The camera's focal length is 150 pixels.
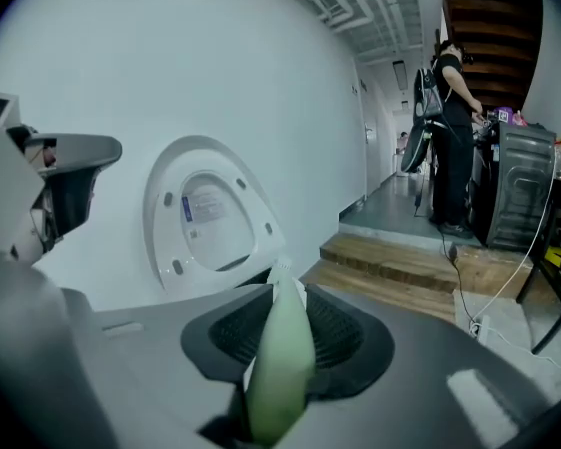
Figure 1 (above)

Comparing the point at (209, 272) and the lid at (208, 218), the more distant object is the lid at (208, 218).
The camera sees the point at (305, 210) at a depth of 97.3 cm.
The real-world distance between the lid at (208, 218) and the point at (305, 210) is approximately 64.9 cm.
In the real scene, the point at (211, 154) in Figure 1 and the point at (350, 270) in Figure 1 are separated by 109.3 cm, point to point.
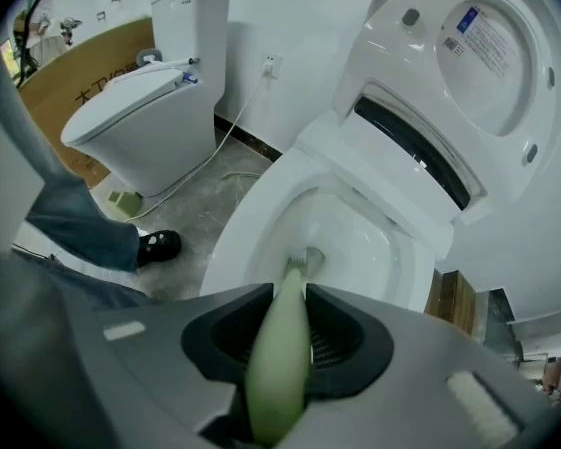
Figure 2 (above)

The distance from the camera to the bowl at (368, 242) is 35.7 cm.
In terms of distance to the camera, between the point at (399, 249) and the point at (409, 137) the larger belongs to the point at (399, 249).
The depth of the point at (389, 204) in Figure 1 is 157.6 cm.
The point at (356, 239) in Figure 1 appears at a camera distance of 120.2 cm.
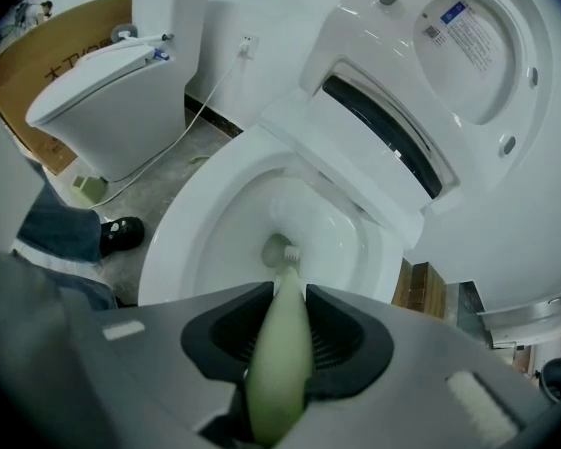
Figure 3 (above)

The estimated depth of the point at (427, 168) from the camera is 18.9 cm.
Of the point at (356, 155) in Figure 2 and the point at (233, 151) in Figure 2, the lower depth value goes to the point at (356, 155) in Figure 2.
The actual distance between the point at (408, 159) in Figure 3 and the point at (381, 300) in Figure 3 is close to 24.9 cm.
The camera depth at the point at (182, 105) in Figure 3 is 44.3 cm.
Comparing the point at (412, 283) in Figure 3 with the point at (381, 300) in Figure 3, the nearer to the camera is the point at (381, 300) in Figure 3.
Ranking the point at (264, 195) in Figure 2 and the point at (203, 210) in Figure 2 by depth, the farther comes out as the point at (203, 210) in Figure 2.
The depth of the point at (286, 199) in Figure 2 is 23.2 cm.
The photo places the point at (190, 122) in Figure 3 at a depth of 63.7 cm.
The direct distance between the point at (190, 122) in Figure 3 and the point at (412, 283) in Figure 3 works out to 149.9 cm.
